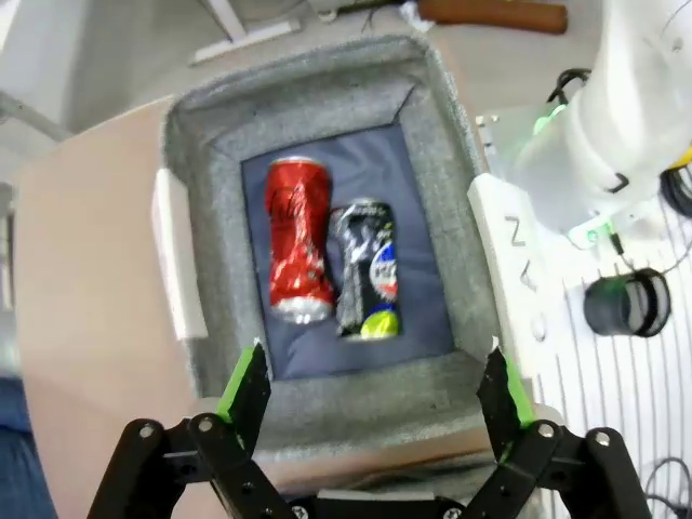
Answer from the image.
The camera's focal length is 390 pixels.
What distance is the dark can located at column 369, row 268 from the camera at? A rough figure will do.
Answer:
The dark can located at column 369, row 268 lies at roughly 29 centimeters from the camera.
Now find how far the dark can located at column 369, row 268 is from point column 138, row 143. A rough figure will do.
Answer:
A string stretched from point column 138, row 143 to the dark can located at column 369, row 268 would measure 31 centimeters.
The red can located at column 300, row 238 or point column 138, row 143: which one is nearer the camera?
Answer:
Comparing the red can located at column 300, row 238 and point column 138, row 143, the smaller distance from the camera belongs to the red can located at column 300, row 238.
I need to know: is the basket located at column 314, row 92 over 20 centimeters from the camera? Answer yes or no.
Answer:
Yes.
